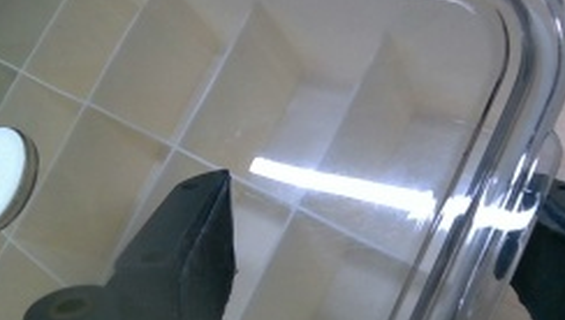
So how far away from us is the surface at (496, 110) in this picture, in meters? I'd estimate 0.085 meters.
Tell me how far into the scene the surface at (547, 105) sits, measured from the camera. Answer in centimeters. Roughly 8.3 centimeters from the viewpoint.
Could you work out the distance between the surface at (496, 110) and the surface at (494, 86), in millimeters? Straight line: 5 millimeters.
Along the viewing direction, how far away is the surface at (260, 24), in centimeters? Around 19.7 centimeters.
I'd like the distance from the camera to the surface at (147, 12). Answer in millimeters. Approximately 227 millimeters.
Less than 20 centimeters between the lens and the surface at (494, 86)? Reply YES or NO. YES.
